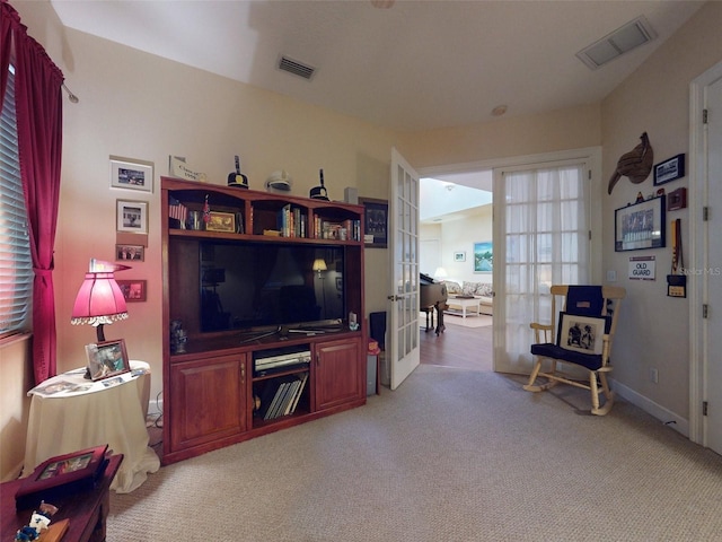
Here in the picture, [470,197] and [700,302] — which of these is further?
[470,197]

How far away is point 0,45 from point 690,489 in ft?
13.6

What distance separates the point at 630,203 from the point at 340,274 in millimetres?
2669

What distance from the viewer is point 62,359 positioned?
207cm

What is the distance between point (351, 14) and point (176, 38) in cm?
132

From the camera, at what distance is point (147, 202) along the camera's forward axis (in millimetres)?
2285

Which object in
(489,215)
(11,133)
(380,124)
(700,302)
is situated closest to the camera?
(11,133)

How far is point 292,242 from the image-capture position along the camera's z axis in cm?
231

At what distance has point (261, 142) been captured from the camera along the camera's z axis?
8.84 feet

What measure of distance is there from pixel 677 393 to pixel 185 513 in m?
3.33

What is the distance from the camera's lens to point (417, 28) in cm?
204

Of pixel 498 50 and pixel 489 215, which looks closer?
pixel 498 50

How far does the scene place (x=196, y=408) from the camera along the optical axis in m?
1.86

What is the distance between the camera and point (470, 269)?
9.17 metres

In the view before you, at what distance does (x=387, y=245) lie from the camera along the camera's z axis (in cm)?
333

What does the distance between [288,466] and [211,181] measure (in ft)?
7.44

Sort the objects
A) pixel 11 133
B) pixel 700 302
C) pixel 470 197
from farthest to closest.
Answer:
pixel 470 197
pixel 700 302
pixel 11 133

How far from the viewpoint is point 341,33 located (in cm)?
208

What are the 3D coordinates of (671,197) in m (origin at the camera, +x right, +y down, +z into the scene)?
(2.33, -0.55, 2.16)

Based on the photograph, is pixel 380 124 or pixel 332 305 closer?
pixel 332 305

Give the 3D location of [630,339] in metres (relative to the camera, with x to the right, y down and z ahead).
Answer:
(2.44, 0.62, 2.61)

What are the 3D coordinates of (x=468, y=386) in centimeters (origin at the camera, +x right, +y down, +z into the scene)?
(110, 118, 295)

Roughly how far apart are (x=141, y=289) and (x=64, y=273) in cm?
46
